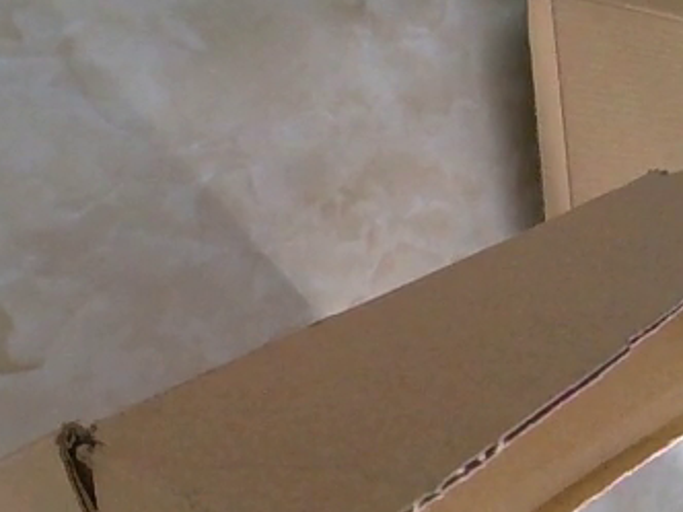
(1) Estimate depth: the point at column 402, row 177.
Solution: 14.0in
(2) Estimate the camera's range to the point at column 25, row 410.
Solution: 9.6in
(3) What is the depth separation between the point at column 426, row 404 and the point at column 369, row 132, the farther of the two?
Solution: 9.8in
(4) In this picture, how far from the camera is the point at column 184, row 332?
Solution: 11.1in
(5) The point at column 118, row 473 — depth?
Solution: 4.1in
